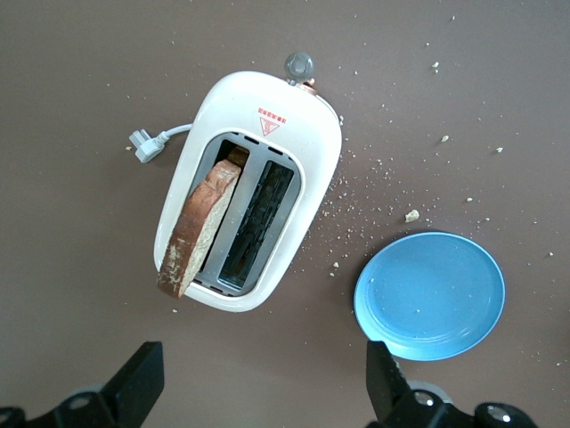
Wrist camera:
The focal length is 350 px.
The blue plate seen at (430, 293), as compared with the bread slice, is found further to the right in the image.
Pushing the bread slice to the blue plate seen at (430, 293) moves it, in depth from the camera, farther
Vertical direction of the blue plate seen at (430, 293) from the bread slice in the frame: down
